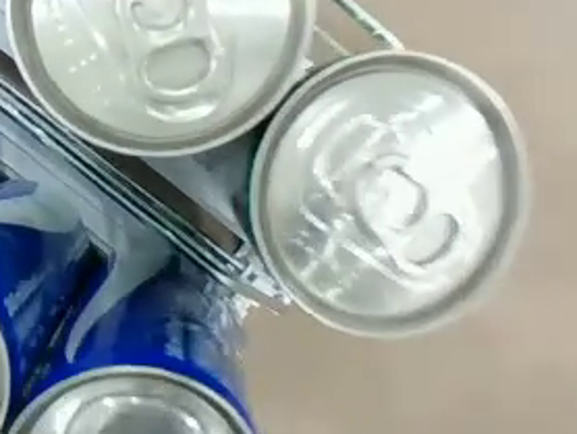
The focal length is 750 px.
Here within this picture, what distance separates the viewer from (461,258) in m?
0.14

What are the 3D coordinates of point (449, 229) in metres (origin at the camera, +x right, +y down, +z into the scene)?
(0.030, 0.002, 0.138)

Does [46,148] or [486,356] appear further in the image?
[486,356]

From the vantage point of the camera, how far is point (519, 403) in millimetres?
308

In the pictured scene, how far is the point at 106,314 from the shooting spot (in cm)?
17.0

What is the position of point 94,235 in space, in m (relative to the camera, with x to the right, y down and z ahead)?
(-0.068, 0.006, 0.257)

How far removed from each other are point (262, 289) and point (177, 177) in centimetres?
5.3

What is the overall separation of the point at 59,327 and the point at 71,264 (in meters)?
0.03

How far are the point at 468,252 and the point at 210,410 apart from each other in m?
0.06

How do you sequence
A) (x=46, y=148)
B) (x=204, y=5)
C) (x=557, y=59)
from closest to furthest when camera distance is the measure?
(x=204, y=5)
(x=46, y=148)
(x=557, y=59)

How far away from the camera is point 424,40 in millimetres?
275

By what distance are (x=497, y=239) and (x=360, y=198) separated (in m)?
0.03

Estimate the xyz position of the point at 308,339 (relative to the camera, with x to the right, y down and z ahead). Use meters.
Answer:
(0.008, 0.047, 0.286)

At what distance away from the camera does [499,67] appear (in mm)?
282

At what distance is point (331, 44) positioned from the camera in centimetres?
26.7

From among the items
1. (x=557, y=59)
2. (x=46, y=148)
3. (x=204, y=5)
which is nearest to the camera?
(x=204, y=5)

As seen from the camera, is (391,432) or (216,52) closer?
(216,52)

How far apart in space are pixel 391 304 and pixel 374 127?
33mm

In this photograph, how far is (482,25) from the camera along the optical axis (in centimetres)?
27.8

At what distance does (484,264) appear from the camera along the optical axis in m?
0.14

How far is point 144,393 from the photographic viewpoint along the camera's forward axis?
0.13 meters

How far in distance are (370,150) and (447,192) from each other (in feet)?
0.06

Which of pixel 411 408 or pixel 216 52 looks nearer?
pixel 216 52
